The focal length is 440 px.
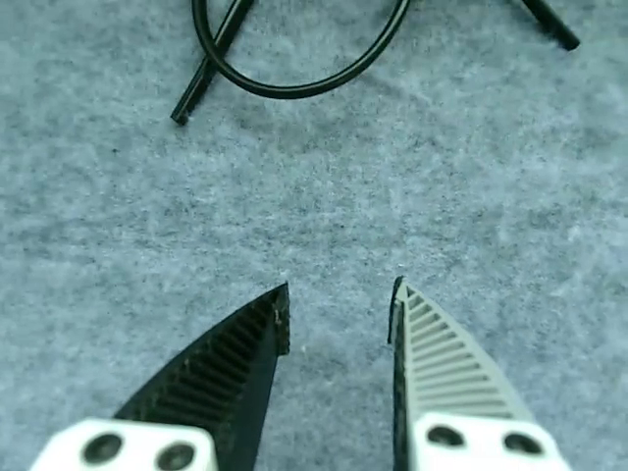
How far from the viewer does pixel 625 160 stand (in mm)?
143

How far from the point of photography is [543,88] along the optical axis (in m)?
0.140

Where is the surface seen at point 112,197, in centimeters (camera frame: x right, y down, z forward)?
(-6.1, -1.2, 13.5)

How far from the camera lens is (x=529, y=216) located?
142mm

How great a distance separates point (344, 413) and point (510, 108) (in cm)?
11.0

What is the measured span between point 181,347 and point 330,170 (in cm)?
7.2

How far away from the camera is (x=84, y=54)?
13.3 cm

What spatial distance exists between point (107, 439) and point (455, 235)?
0.360 feet

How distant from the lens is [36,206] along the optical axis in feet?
0.440

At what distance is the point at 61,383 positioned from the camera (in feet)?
0.451

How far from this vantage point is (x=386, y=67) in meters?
0.137

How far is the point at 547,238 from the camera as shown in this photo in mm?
143

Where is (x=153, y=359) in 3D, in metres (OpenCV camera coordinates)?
(-0.050, 0.038, 0.138)

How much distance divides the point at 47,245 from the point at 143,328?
3.8cm

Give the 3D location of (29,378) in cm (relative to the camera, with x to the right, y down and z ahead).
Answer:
(-8.8, 4.4, 13.7)

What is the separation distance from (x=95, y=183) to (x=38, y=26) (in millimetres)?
49

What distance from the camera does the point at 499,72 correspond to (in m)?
0.139

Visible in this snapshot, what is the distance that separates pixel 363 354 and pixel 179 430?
0.077 m
